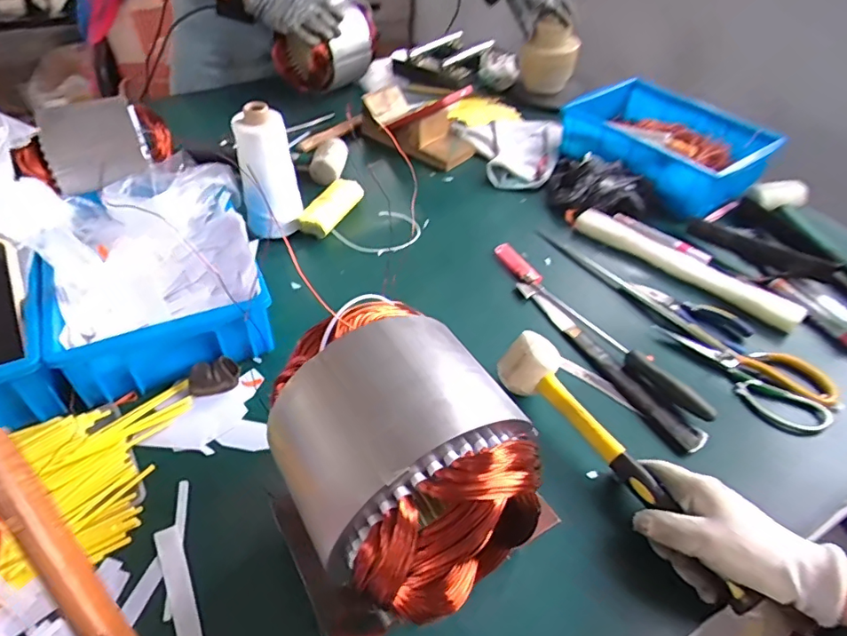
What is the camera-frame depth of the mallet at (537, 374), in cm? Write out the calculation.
Edge pixels: (509, 345), (760, 598)
Real size parallel to the image plane ≈ 32.0 cm
Apparent size = √((760 - 509)² + (598 - 345)²) = 356 px
Focal length ≈ 520 px
Distance from the camera = focal length × real size / apparent size = 520 × 32.0 / 356 = 46.7 cm
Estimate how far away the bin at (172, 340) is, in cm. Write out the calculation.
Edge pixels: (40, 336), (274, 336)
Real size parallel to the image plane ≈ 26.3 cm
Apparent size = 274 - 40 = 234 px
Distance from the camera = focal length × real size / apparent size = 520 × 26.3 / 234 = 58.4 cm
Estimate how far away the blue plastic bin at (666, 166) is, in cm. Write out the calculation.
Edge pixels: (562, 107), (751, 186)
Real size parallel to the image plane ≈ 33.8 cm
Apparent size = √((751 - 562)² + (186 - 107)²) = 205 px
Distance from the camera = focal length × real size / apparent size = 520 × 33.8 / 205 = 85.7 cm
